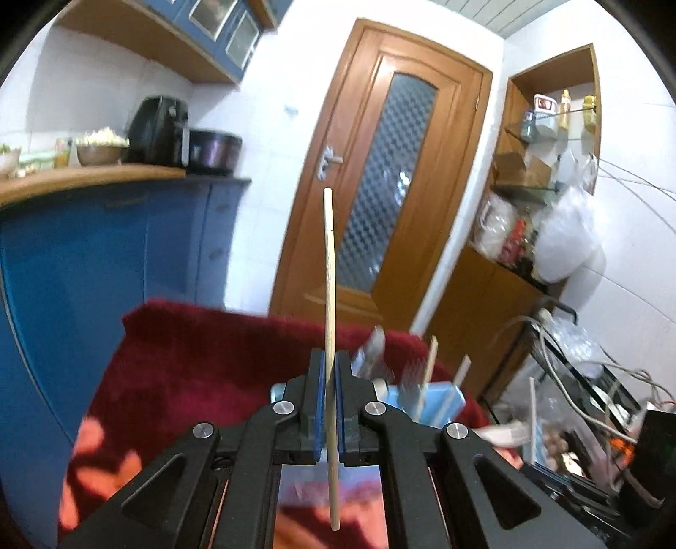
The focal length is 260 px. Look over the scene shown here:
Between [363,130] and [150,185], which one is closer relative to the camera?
[150,185]

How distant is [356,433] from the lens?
72mm

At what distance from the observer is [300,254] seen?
1.411 meters

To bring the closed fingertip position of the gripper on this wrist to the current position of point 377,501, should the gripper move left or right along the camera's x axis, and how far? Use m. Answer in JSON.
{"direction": "right", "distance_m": 0.046}

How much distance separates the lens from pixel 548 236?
520mm

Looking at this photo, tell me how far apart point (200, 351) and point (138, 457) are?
187 mm

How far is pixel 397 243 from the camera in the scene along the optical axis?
4.526ft

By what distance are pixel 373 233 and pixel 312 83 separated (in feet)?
2.952

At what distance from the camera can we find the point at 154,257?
670 mm

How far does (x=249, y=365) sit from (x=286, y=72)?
4.735 feet

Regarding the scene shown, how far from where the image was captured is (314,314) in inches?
60.07

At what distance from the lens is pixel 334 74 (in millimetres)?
1030

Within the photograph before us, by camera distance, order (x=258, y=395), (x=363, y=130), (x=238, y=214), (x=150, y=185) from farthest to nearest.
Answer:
1. (x=238, y=214)
2. (x=363, y=130)
3. (x=150, y=185)
4. (x=258, y=395)

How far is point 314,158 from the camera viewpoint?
3.991ft

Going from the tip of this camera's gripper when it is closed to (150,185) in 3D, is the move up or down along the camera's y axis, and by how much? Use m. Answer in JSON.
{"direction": "up", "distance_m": 0.310}

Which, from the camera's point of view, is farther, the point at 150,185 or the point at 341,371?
the point at 150,185

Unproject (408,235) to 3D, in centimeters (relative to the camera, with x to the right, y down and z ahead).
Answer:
(41.3, -29.0, 136.0)

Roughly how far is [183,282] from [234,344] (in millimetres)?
714

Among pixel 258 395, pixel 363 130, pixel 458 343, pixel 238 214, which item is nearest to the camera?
pixel 258 395

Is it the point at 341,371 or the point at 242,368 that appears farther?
the point at 242,368

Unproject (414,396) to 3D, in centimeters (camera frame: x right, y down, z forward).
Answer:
(7.7, 10.0, 22.2)

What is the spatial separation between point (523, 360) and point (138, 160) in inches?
57.06

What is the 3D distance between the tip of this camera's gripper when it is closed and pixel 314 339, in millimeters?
332

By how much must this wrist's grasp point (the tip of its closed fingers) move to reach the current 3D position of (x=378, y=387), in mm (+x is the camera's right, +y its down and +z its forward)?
(36, 40, 57)

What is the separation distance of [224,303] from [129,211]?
1106 mm

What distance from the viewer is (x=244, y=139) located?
1169 mm

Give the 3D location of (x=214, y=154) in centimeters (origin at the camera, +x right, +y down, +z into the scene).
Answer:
(-52.9, -60.7, 97.6)
